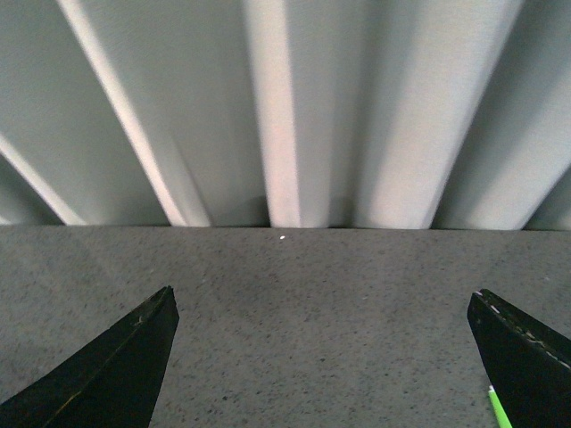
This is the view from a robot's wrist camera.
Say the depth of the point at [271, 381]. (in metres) Close to 0.310 m.
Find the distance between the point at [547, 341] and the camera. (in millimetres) Approximately 74 mm.
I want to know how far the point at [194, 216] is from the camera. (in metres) Estimated at 0.400 m.
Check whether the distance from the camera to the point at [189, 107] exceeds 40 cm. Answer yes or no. no
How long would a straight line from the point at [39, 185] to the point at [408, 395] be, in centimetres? The distance is about 40.6 cm.
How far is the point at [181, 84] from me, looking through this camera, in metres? Roughly 0.299 m.
